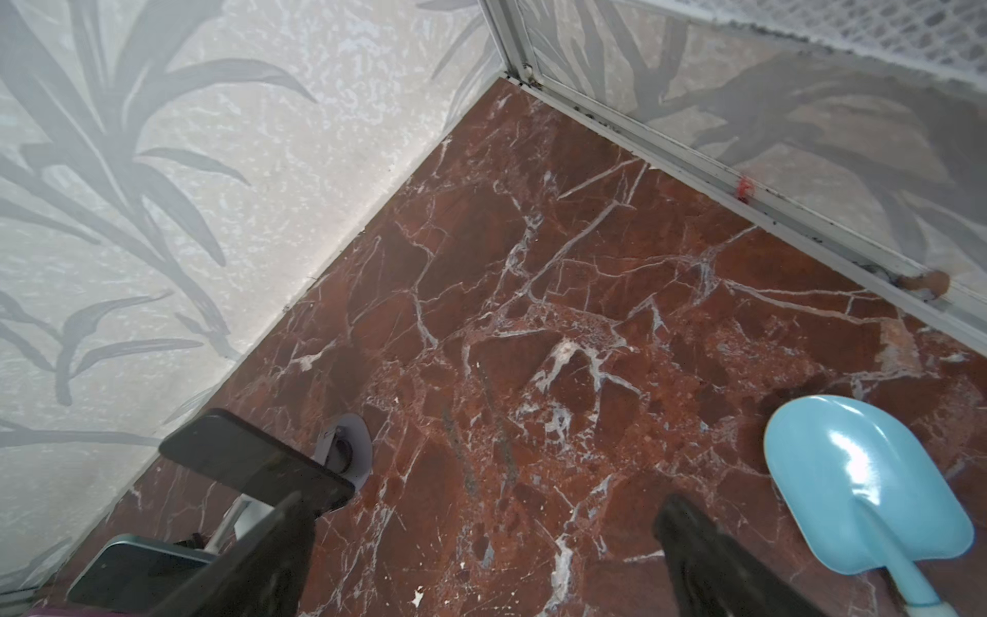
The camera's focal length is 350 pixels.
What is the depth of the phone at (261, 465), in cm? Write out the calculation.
True size ≈ 14.8 cm
Edges: (181, 427), (344, 504)
Size in the image = √((344 − 181)² + (504 − 427)²) = 180 px
Depth = focal length × true size ÷ size in the image = 350 × 14.8 ÷ 180 = 28.8 cm
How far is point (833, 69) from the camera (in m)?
0.218
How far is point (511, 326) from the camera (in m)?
0.344
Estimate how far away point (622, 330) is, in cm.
29.5
